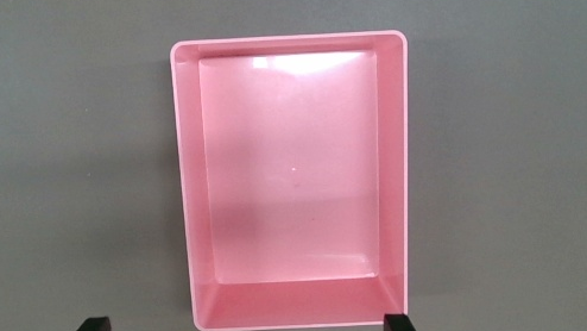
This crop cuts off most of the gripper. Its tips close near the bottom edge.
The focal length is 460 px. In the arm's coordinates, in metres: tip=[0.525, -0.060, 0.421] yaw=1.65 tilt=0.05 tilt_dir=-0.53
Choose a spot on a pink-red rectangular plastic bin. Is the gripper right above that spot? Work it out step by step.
Pink-red rectangular plastic bin: at (294, 178)
Spot straight below the gripper: (276, 149)
Error right in the image ≈ 0.022 m
Error up in the image ≈ -0.036 m
Image right, in the arm's axes = (cos(yaw), sin(yaw)) = (cos(1.65), sin(1.65)) = (-0.079, 0.997)
Image up, in the arm's axes = (-sin(yaw), cos(yaw)) = (-0.997, -0.079)
Move = error right × image right + error up × image up = 0.022 × (-0.079, 0.997) + (-0.036) × (-0.997, -0.079) = (0.034, 0.025) m
Target = tip + move = (0.525, -0.060) + (0.034, 0.025) = (0.559, -0.035) m
Length of the move = √(0.034² + 0.025²) = 0.042 m
Lined up (within 0.02 m)? 0.042 ≥ 0.02, so no
